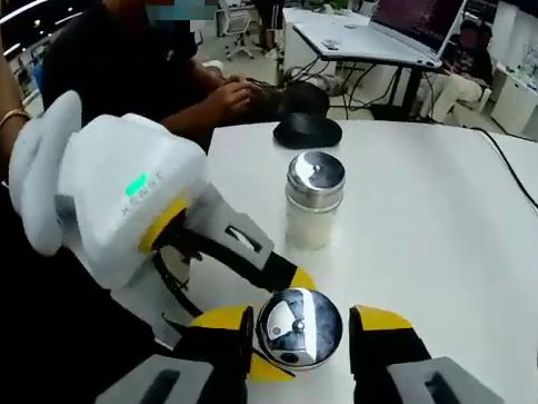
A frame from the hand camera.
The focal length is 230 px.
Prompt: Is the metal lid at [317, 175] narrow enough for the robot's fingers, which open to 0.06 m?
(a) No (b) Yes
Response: b

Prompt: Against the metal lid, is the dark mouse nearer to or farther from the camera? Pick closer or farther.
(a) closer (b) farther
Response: b

